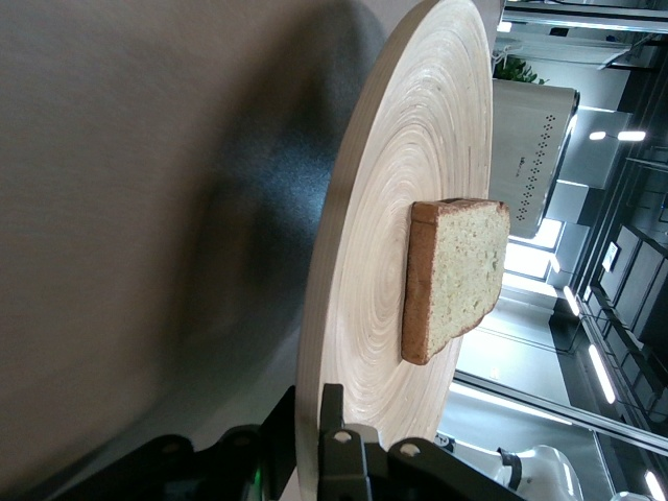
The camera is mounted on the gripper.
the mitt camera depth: Not in this picture.
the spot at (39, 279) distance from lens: 0.078 m.
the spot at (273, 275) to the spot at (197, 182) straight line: 0.069 m.
